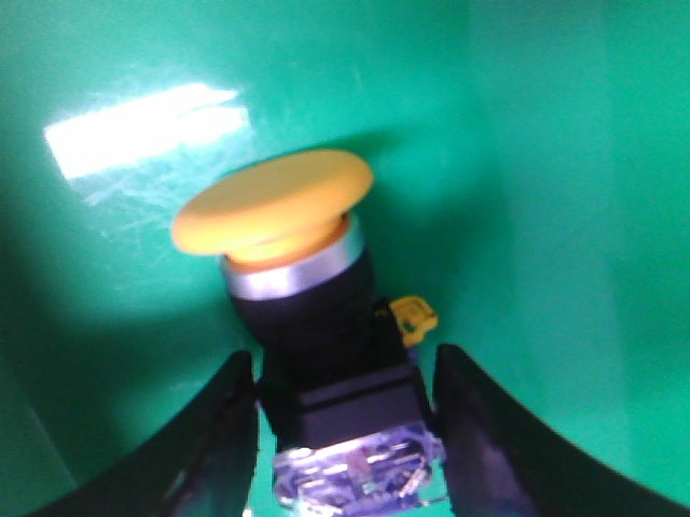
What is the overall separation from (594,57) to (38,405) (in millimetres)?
157

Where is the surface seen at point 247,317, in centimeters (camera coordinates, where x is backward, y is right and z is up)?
(-10.2, -1.8, -1.4)

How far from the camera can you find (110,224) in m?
0.123

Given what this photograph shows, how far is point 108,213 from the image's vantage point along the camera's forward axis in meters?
0.122

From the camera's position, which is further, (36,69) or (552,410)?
(552,410)

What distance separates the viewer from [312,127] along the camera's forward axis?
120 millimetres

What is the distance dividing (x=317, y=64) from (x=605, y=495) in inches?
3.74

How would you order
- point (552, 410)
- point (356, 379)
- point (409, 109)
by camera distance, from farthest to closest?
point (552, 410)
point (409, 109)
point (356, 379)

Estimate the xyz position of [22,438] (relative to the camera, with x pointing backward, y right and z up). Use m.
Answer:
(-0.131, -0.078, -0.047)

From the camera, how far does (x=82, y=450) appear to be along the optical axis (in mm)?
140

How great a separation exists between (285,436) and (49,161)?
0.268 feet

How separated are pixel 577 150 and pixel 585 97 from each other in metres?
0.012

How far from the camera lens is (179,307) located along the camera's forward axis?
130 millimetres

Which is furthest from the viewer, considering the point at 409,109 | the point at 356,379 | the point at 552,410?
the point at 552,410

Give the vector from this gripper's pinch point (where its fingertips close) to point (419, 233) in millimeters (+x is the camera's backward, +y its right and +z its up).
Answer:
(-14, 16, 35)

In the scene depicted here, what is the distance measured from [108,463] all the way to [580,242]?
135mm

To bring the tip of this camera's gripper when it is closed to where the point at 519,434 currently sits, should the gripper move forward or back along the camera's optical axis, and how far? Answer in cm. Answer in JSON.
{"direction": "back", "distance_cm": 3.7}

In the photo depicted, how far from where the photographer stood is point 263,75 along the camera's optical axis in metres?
0.116

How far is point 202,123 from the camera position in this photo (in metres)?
0.118

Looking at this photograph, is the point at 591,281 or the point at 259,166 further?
the point at 591,281

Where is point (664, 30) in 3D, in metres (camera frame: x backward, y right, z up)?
(-0.121, 0.073, 0.049)

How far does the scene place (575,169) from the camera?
5.08 inches

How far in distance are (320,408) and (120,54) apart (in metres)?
0.084

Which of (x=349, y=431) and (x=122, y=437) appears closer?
(x=349, y=431)

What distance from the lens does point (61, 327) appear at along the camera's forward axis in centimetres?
12.9

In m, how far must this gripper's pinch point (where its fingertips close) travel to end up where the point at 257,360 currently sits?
0.030

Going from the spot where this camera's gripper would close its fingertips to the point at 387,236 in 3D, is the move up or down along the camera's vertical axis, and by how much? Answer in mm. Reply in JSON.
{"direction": "up", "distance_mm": 34}
